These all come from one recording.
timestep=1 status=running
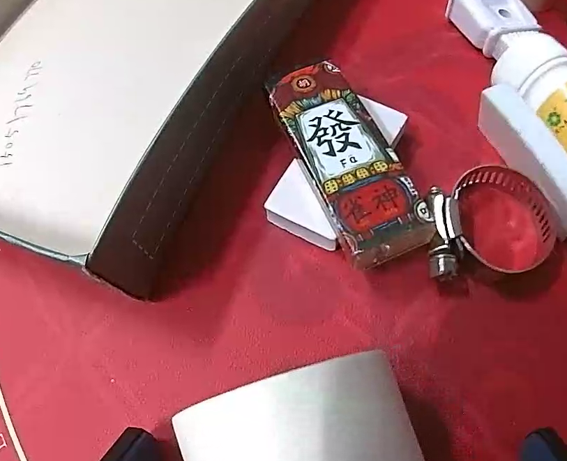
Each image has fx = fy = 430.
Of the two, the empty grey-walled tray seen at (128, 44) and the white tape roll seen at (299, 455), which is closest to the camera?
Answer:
white tape roll
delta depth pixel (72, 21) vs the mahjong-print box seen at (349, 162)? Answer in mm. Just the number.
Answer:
79
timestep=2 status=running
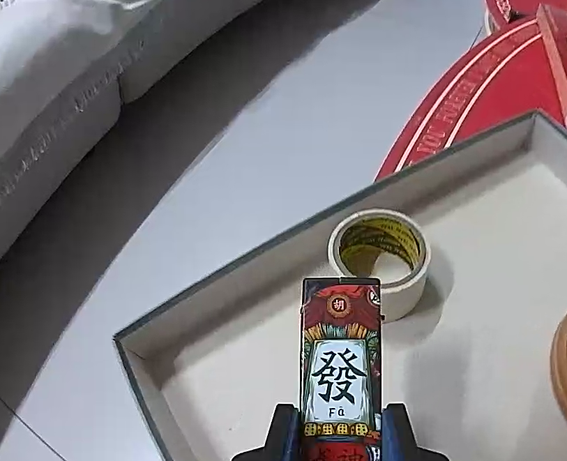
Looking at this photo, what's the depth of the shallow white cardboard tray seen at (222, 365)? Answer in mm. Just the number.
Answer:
203
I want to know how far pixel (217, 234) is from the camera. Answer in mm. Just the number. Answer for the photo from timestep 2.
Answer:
798
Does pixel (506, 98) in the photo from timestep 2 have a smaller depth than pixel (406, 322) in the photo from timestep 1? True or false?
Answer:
False
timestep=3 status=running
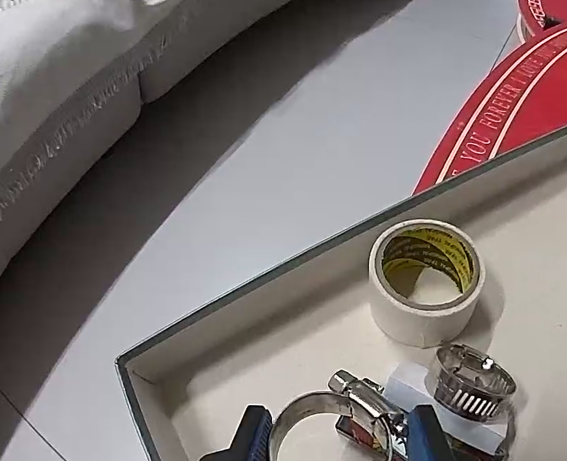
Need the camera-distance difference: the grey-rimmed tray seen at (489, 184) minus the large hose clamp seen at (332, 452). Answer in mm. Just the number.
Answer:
49
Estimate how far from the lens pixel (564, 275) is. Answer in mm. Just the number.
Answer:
183
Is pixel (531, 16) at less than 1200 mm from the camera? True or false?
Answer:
True
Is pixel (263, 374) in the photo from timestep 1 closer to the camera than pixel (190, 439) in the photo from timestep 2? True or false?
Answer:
True
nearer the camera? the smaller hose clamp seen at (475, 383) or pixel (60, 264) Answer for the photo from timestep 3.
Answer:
smaller hose clamp seen at (475, 383)
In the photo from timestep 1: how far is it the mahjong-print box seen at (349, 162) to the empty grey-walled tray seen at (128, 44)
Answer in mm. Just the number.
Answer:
126
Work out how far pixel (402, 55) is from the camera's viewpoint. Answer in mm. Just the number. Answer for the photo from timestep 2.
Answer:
1108
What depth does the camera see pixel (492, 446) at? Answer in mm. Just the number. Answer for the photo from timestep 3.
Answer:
126
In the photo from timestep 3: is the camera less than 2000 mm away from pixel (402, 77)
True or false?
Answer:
True
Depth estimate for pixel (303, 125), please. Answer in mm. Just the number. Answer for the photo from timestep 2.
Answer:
951
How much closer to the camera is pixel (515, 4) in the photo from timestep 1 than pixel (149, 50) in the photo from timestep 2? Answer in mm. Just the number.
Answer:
663
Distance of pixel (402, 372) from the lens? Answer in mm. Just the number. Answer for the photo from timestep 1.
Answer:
108
